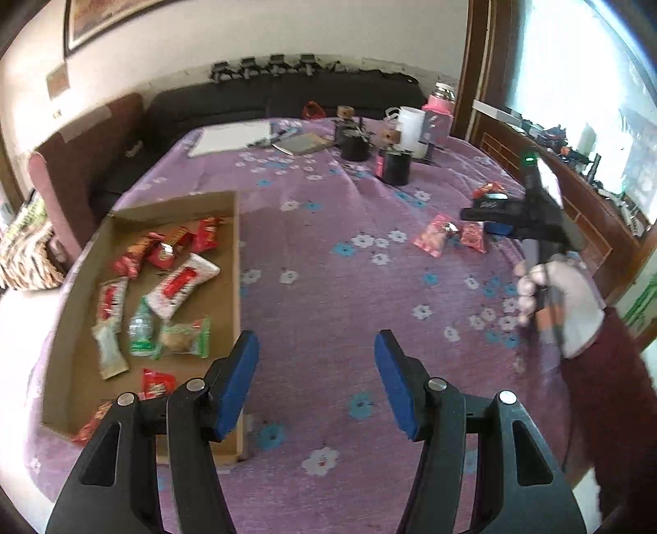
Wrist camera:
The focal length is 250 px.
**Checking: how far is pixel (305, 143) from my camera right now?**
50.8 cm

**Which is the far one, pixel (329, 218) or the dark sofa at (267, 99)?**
the dark sofa at (267, 99)

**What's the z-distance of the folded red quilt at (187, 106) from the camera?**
I can't answer that: there isn't a folded red quilt in the photo.

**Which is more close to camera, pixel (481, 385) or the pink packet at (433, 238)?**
pixel (481, 385)

